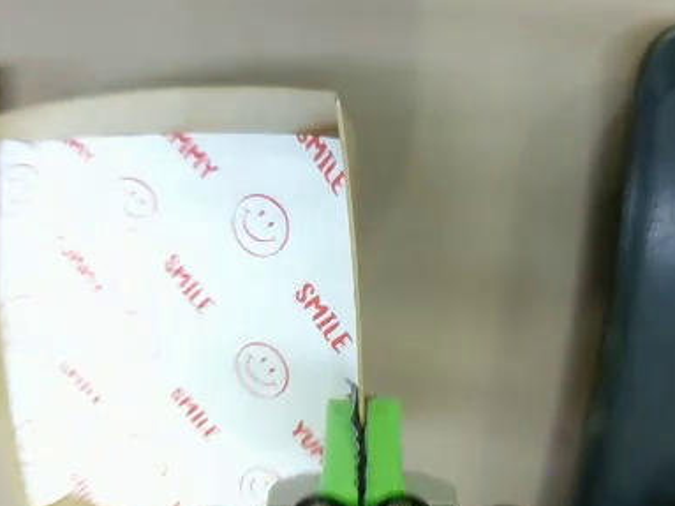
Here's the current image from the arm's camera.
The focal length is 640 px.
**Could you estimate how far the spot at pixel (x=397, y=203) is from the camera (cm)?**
That's 26.1 cm.

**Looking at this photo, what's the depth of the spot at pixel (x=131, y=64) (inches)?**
About 10.5 in from the camera.

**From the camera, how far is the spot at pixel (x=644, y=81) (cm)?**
20.6 cm.

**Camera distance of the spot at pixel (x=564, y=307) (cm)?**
25.8 cm, roughly.

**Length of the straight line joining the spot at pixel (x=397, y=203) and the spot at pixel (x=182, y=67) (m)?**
My estimate is 0.109 m.

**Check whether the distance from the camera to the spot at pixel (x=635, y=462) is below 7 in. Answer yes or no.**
no

